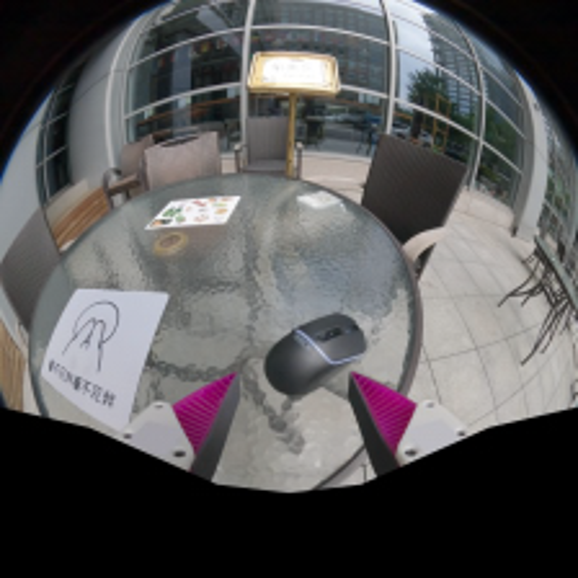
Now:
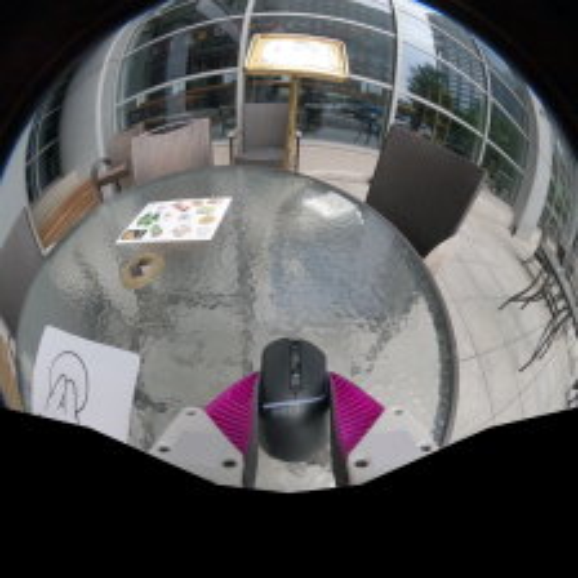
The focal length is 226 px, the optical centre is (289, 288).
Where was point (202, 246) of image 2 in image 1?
[217, 231]
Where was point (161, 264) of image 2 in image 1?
[186, 240]
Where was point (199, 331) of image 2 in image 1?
[217, 277]
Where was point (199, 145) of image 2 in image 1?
[209, 157]
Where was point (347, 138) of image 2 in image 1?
[347, 148]
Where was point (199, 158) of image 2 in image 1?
[209, 168]
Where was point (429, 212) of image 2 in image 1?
[417, 210]
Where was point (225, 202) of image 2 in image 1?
[235, 199]
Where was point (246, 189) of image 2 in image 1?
[251, 191]
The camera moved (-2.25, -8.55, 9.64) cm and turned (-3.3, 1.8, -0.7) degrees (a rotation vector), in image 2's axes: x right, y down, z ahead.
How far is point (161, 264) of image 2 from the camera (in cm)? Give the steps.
Match in image 1: (186, 240)
Lens distortion: too large to triangulate
Depth ~ 30.0 cm
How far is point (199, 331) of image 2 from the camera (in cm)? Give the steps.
Match in image 1: (217, 277)
Lens distortion: too large to triangulate
Depth ~ 23.4 cm
